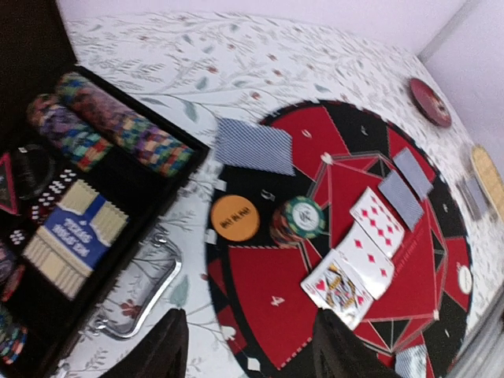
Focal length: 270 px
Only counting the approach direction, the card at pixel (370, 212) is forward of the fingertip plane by 218 mm.
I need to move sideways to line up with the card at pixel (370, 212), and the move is 156 mm right.
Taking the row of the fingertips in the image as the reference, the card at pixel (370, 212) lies above it.
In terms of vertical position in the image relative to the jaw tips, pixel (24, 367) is further down.
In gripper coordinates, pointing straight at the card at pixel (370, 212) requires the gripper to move down.
